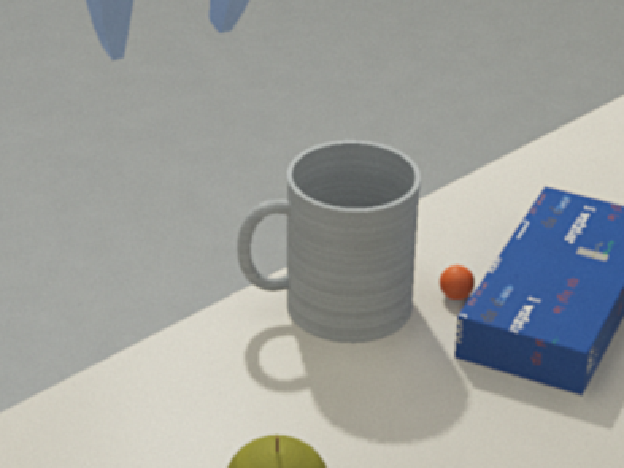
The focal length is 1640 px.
What's the camera depth reading for the ball seen at (456, 281)?
Answer: Approx. 118.8 centimetres.
Between the box seen at (559, 289) and the ball seen at (456, 281), what's the distance?
Answer: Approx. 7.7 centimetres.
Camera distance of the mug seen at (345, 248)?
Answer: Approx. 111.5 centimetres.
Say the depth of the box seen at (559, 289).
Answer: Approx. 115.5 centimetres.
What is the distance between the camera and the spot at pixel (410, 311)?
Answer: Approx. 118.4 centimetres.
What is the distance between the camera and the spot at pixel (564, 308)?
Answer: Approx. 113.7 centimetres.
Please compute the straight-line distance between the mug seen at (345, 248) and the spot at pixel (338, 286).
Answer: Approx. 3.3 centimetres.
